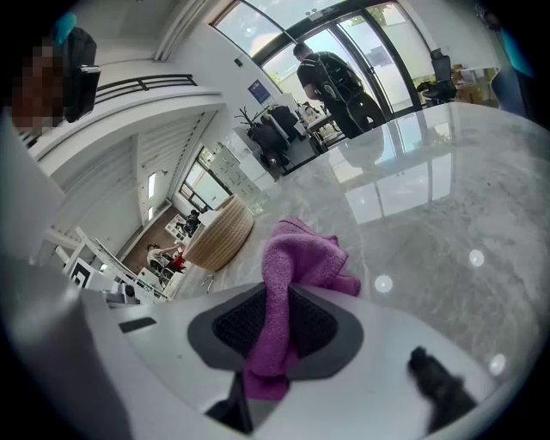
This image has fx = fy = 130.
measured distance point (319, 165) to point (210, 267) (metres): 0.421
measured distance point (354, 229) to point (265, 172) (metres): 2.819
measured distance point (210, 118) to point (231, 106) (metres): 0.651
point (319, 165) distance from viewpoint (metres): 0.375
point (210, 267) observed depth (metres): 0.288
